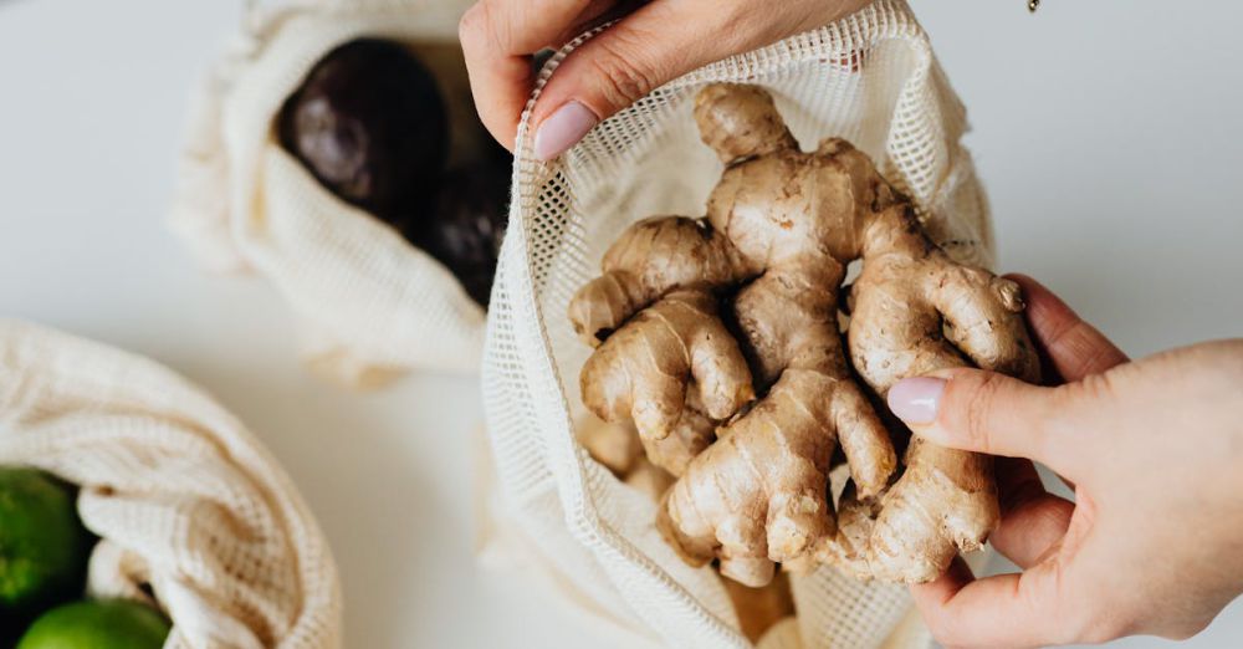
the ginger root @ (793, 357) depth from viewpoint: 45.3 cm.
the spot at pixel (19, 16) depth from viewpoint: 66.2 cm.
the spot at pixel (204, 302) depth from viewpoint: 61.0 cm.
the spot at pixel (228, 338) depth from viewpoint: 60.4 cm.
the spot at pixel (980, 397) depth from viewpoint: 41.4 cm.
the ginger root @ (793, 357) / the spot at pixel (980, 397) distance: 5.8 cm.
